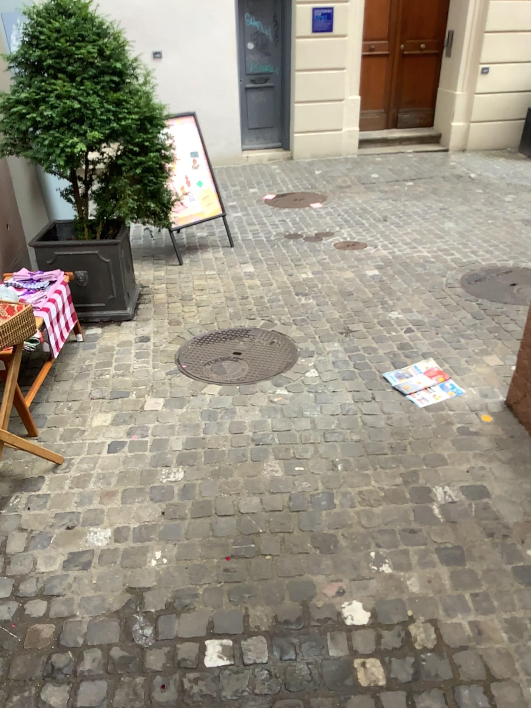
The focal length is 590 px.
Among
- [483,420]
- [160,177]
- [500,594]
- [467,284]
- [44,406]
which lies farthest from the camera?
[467,284]

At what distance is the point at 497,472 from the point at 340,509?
0.70 m

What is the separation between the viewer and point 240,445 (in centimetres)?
266

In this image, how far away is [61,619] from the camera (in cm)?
191

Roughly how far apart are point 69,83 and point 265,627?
2.98 metres

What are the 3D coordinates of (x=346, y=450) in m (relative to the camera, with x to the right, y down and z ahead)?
(0.36, 0.47, 2.61)

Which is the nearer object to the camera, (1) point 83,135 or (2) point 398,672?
(2) point 398,672

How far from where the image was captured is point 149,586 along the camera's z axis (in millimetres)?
2010

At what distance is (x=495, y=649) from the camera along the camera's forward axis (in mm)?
1791

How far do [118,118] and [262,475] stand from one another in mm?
2261

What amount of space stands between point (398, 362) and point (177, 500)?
4.98 ft

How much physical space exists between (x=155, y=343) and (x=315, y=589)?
6.52ft

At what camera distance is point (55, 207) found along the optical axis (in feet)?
15.0

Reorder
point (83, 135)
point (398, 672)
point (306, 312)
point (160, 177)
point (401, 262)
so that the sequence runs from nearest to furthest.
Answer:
point (398, 672), point (83, 135), point (160, 177), point (306, 312), point (401, 262)

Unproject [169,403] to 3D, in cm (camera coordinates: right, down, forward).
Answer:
(-49, 29, 297)

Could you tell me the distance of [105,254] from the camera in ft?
12.2

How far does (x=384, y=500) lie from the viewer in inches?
92.1

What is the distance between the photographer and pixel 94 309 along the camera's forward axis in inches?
150

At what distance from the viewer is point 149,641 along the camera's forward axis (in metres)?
1.83

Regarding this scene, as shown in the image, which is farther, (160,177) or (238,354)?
(160,177)

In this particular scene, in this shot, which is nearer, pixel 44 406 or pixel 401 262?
pixel 44 406

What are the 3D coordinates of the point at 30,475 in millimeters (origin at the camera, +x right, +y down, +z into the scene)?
(-1002, 554, 2508)

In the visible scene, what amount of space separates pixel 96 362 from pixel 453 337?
6.91 ft
